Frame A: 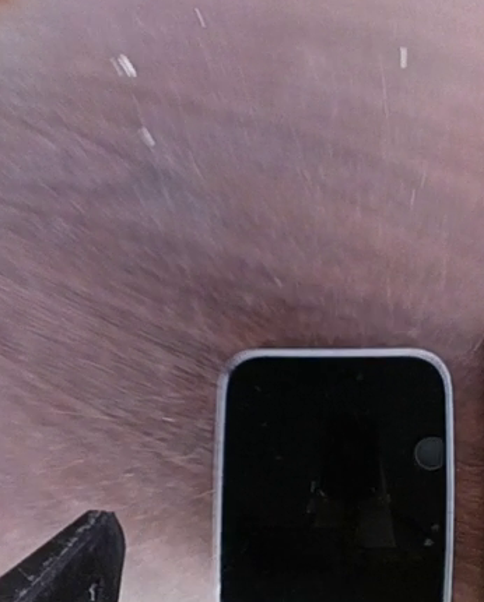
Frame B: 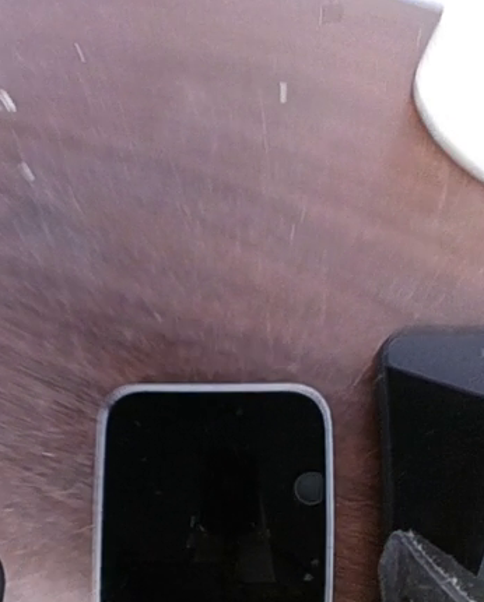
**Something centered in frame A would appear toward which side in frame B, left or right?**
left

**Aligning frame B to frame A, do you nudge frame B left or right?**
right

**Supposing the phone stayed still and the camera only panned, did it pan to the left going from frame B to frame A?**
yes

